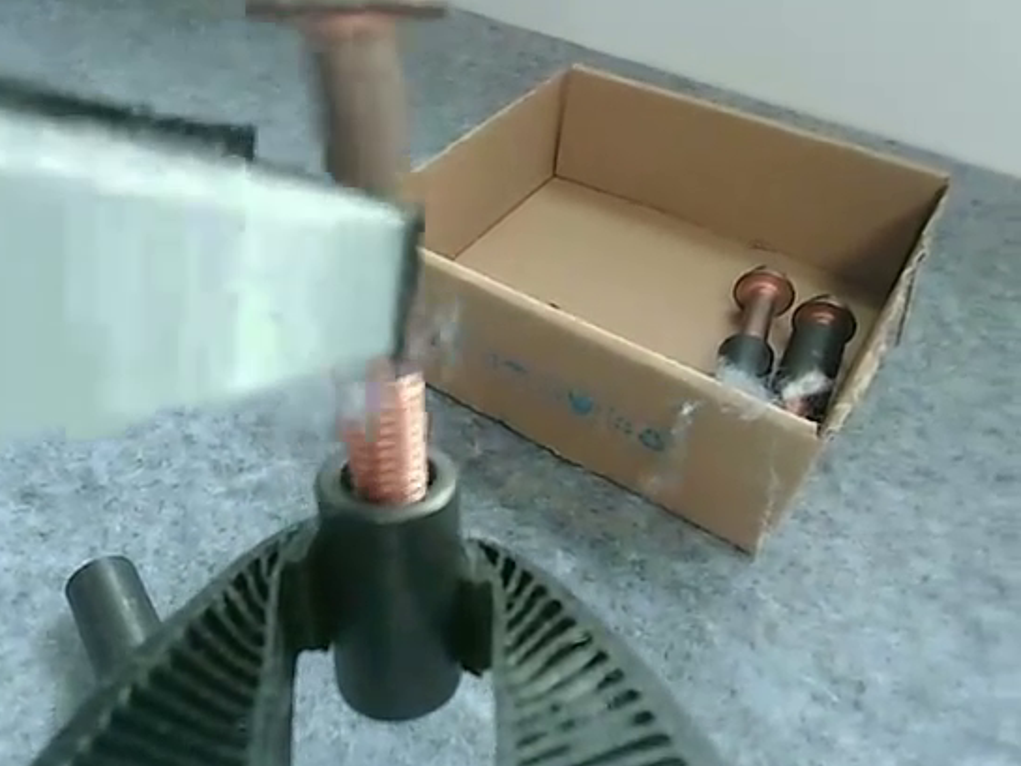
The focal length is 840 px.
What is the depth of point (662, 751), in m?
0.081
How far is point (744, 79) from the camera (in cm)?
44.8
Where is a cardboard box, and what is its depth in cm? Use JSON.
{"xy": [598, 218], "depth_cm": 35.7}
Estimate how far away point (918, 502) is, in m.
0.251
